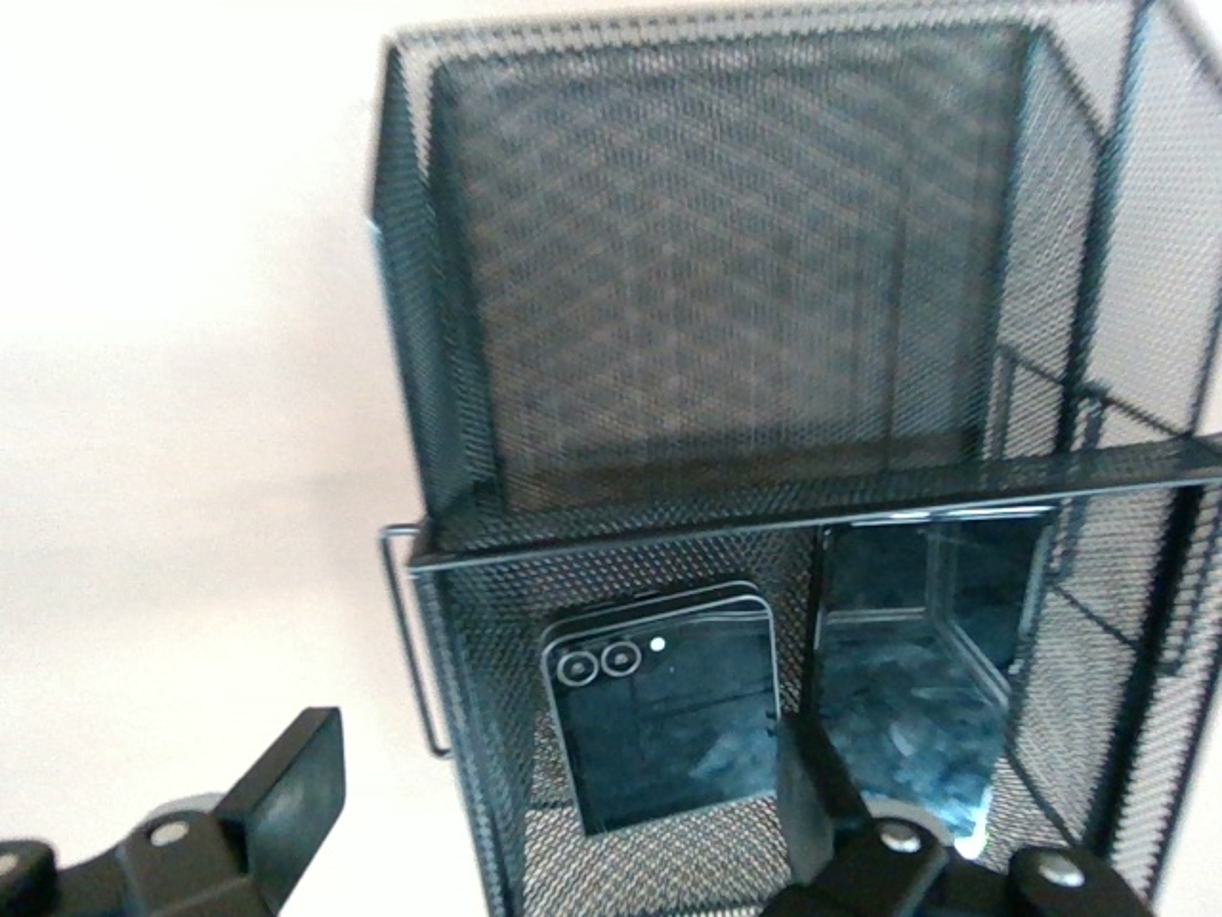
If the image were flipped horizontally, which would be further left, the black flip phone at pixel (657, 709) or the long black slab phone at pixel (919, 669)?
the long black slab phone
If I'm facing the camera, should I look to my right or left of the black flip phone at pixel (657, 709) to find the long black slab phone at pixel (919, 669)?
left
